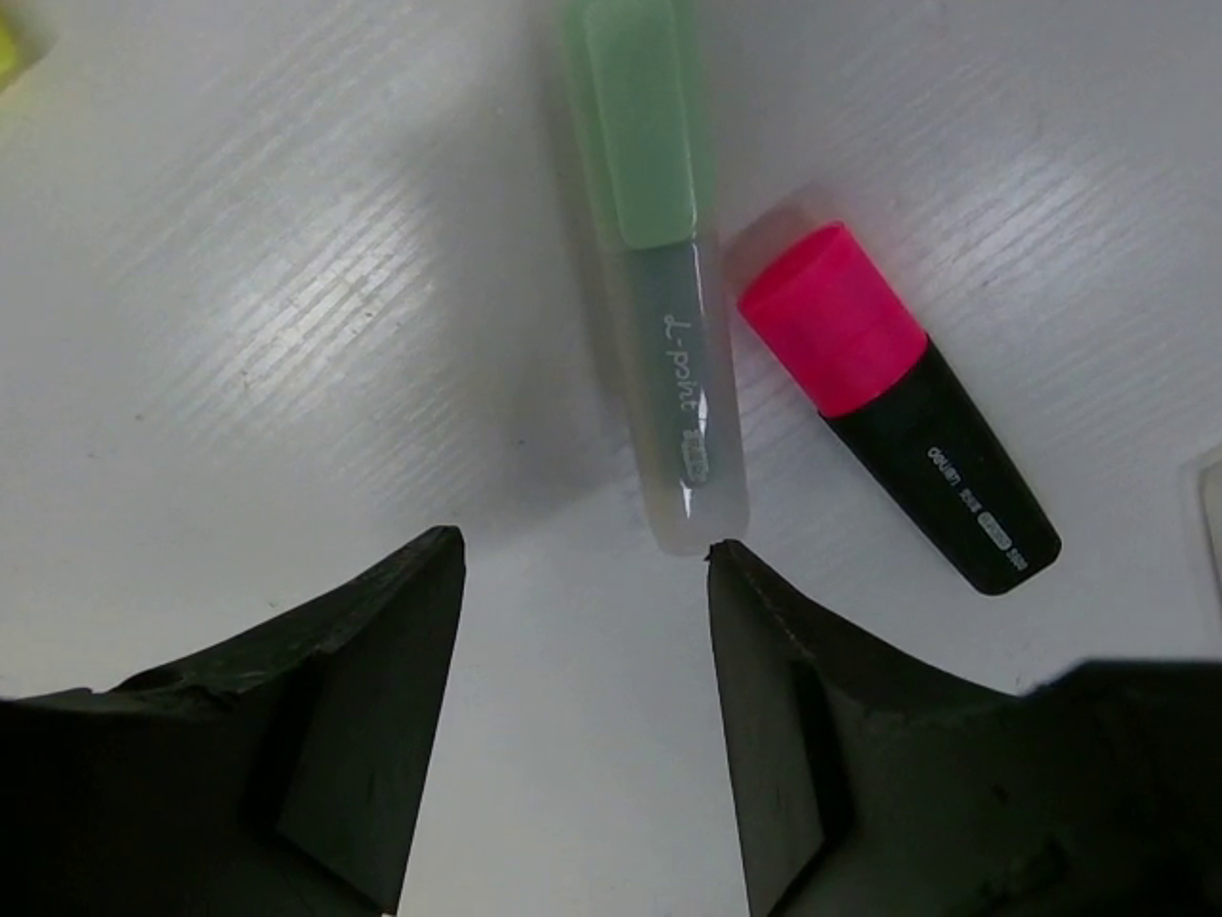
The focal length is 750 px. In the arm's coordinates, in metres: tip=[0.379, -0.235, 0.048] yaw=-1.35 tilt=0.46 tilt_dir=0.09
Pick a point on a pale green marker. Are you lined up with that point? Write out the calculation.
Pale green marker: at (634, 67)
Where the gripper would land: (577, 479)
Gap right in the picture ≈ 0.010 m
Gap up in the picture ≈ 0.086 m
Picture right, in the arm's axes = (cos(yaw), sin(yaw)) = (cos(-1.35), sin(-1.35)) = (0.219, -0.976)
Picture up, in the arm's axes = (-sin(yaw), cos(yaw)) = (0.976, 0.219)
Move = gap right × picture right + gap up × picture up = 0.010 × (0.219, -0.976) + 0.086 × (0.976, 0.219) = (0.086, 0.009) m
Goal = tip + move = (0.379, -0.235) + (0.086, 0.009) = (0.465, -0.226) m
Length of the move = √(0.086² + 0.009²) = 0.086 m
Lined up (within 0.02 m)? 0.086 ≥ 0.02, so no
